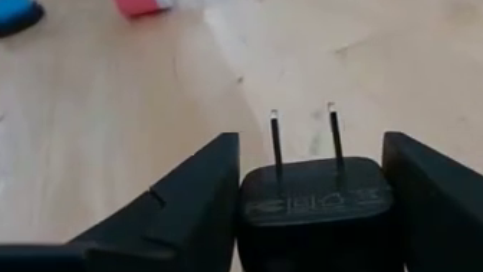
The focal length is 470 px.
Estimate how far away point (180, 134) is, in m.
0.204
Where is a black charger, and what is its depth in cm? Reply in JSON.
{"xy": [319, 229], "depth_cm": 8.3}
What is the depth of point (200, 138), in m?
0.199
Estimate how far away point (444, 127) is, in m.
0.170
